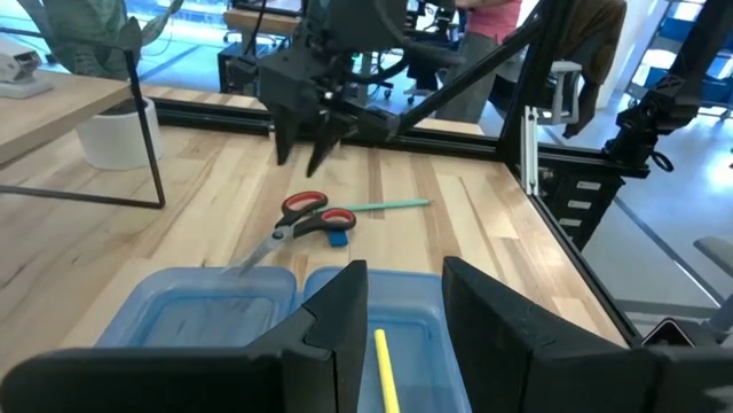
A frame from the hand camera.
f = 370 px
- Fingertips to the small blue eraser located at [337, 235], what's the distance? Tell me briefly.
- The small blue eraser located at [337, 235] is 32.5 centimeters away.
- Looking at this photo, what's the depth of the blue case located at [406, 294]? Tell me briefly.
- About 35.7 centimeters.
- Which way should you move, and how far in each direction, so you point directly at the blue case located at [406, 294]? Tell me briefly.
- Shift 2.3 centimeters to the right and 14.2 centimeters down.
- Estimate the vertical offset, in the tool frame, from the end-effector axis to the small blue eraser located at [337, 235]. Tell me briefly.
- You'd move 11.9 centimeters down.
